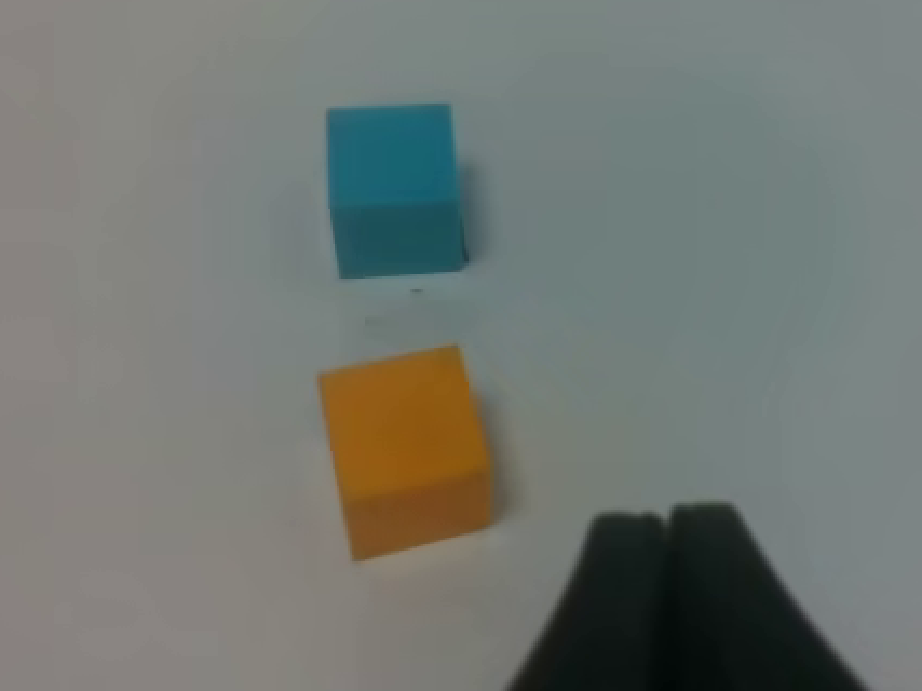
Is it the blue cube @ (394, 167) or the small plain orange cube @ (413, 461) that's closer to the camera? The small plain orange cube.
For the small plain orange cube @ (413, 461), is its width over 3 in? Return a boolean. False
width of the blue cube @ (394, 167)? Approx. 3.9 cm.
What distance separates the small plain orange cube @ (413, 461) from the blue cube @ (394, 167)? Approx. 10.6 cm.
